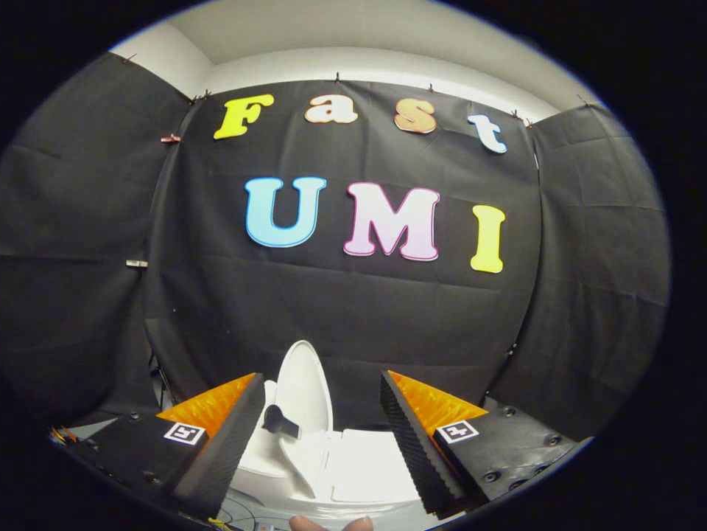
Find the depth of the point at [199, 304]. In cm, please. Use a full sentence. The depth of the point at [199, 304] is 94.0 cm.
Give the 3D distance separating the point at [522, 329] and the point at [303, 97]. In cm, please. Use a full sentence. In the real scene, the point at [522, 329] and the point at [303, 97] are separated by 172.3 cm, point to point.
Does the point at [303, 97] fall at a range of less than 50 cm from the camera? Nope
